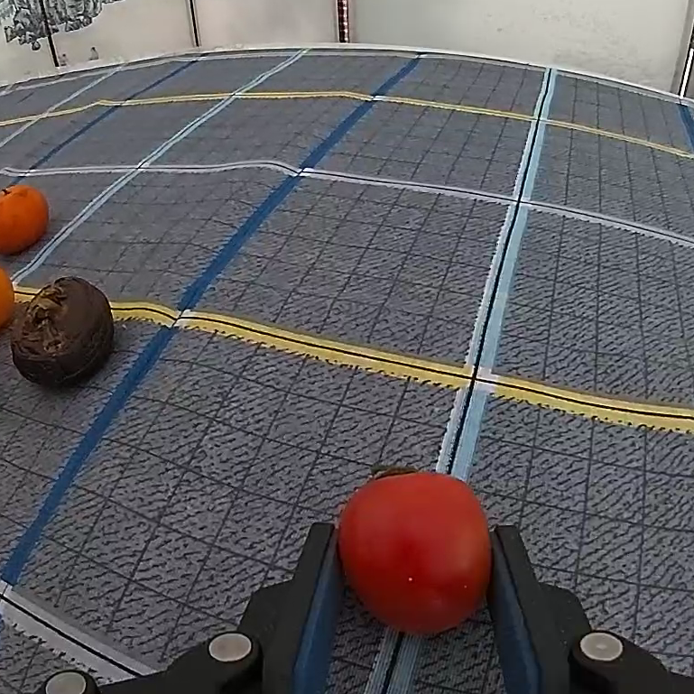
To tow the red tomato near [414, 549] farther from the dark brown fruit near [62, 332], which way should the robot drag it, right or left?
right
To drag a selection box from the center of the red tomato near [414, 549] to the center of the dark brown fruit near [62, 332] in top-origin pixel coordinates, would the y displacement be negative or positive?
negative
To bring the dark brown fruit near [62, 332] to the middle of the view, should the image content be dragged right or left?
right
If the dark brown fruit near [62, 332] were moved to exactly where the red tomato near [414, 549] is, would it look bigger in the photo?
yes
